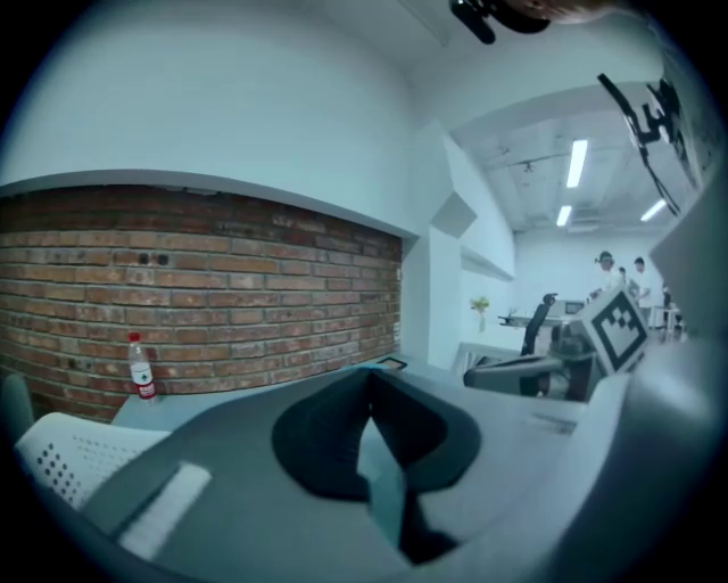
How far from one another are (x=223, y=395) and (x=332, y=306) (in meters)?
0.538

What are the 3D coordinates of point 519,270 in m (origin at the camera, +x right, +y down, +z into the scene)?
(3.991, -0.415, 3.594)

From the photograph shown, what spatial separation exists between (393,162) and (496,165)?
246.1 centimetres

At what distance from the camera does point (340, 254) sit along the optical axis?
751mm

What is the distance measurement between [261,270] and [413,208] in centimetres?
80.0

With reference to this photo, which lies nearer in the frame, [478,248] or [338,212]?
[338,212]

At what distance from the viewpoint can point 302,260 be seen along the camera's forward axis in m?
0.641

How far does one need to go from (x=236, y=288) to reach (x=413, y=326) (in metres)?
0.859

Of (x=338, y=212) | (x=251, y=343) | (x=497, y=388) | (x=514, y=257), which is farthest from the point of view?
(x=514, y=257)

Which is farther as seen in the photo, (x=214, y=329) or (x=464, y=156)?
(x=464, y=156)

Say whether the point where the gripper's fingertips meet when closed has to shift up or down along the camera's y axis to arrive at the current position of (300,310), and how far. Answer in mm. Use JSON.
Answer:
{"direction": "down", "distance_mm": 40}

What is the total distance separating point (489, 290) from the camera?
2.262 metres

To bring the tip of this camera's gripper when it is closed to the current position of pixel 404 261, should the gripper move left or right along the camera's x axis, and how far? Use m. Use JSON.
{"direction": "right", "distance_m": 0.217}

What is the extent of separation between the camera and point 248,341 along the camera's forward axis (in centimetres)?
51.2

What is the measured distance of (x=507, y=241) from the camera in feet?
9.737

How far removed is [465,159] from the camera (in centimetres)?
92.9

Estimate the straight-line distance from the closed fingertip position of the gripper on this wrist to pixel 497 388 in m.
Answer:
0.122

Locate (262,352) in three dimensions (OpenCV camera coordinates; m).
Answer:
(-0.374, 0.238, 0.539)

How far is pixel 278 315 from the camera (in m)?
0.582

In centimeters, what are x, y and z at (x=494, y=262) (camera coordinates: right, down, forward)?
(167.7, -31.3, 193.5)

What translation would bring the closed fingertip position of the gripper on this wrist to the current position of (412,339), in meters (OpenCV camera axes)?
(0.254, 0.252, 0.825)

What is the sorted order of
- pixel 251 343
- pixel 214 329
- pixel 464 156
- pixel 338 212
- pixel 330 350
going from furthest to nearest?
pixel 464 156 > pixel 330 350 > pixel 338 212 > pixel 251 343 > pixel 214 329

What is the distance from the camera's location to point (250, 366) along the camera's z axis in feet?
1.677

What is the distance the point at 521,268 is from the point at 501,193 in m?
2.188

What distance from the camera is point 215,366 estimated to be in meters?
0.434

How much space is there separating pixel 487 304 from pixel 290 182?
5.278 ft

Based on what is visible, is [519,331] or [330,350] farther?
[519,331]
